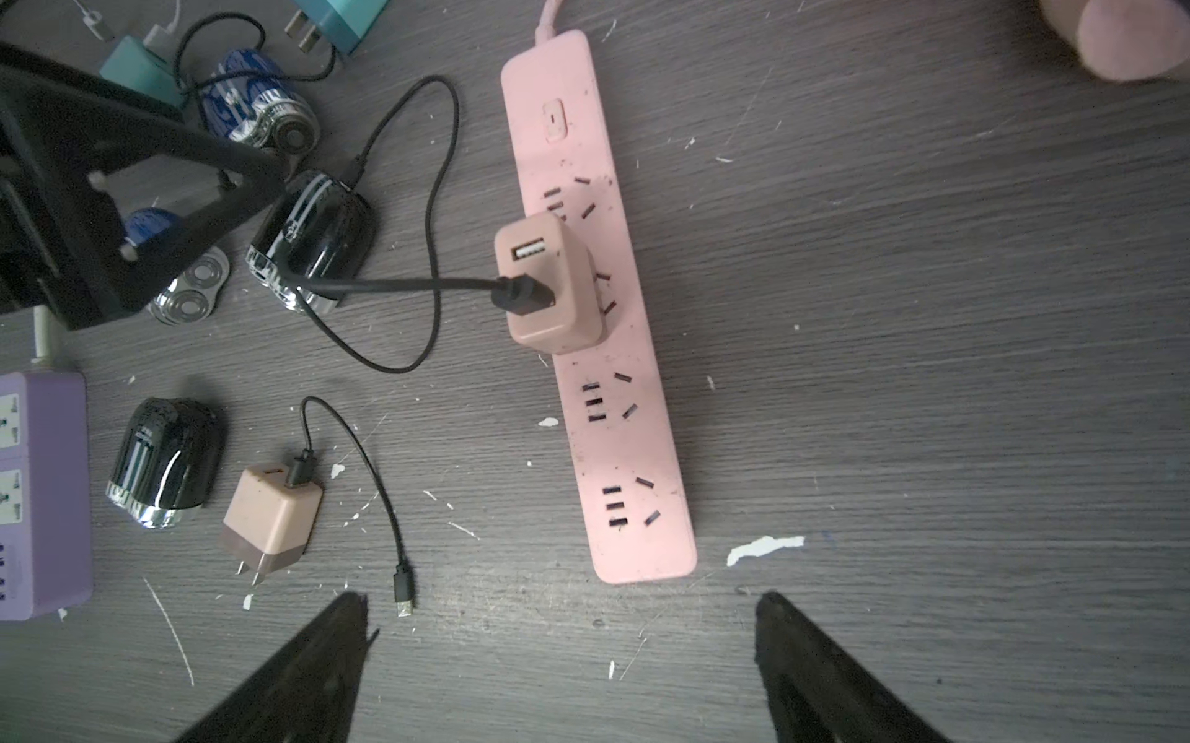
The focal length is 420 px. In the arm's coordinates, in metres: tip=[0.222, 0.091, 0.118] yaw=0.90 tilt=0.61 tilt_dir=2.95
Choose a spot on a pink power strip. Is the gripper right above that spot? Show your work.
Pink power strip: at (605, 397)
Spot straight below the gripper: (638, 519)
Offset right in the image ~ -0.014 m
Offset up in the image ~ 0.048 m
Image right, in the arm's axes = (cos(yaw), sin(yaw)) = (cos(0.90), sin(0.90)) = (0.622, 0.783)
Image up, in the arm's axes = (-sin(yaw), cos(yaw)) = (-0.783, 0.622)
Move = offset right * image right + offset up * image up = -0.014 * (0.622, 0.783) + 0.048 * (-0.783, 0.622) = (-0.046, 0.019) m
Goal = tip + move = (0.222, 0.091) + (-0.046, 0.019) = (0.176, 0.110) m
Length of the move = sqrt((-0.046)**2 + 0.019**2) = 0.050 m
Lined up (within 0.02 m)? 0.050 >= 0.02, so no
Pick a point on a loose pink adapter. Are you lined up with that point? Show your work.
Loose pink adapter: at (271, 515)
Spot straight below the gripper: (638, 519)
Offset right in the image ~ -0.204 m
Offset up in the image ~ -0.013 m
Image right, in the arm's axes = (cos(yaw), sin(yaw)) = (cos(0.90), sin(0.90)) = (0.622, 0.783)
Image up, in the arm's axes = (-sin(yaw), cos(yaw)) = (-0.783, 0.622)
Move = offset right * image right + offset up * image up = -0.204 * (0.622, 0.783) + (-0.013) * (-0.783, 0.622) = (-0.117, -0.168) m
Goal = tip + move = (0.222, 0.091) + (-0.117, -0.168) = (0.105, -0.077) m
Length of the move = sqrt((-0.117)**2 + (-0.168)**2) = 0.205 m
Lined up (within 0.02 m)? 0.205 >= 0.02, so no
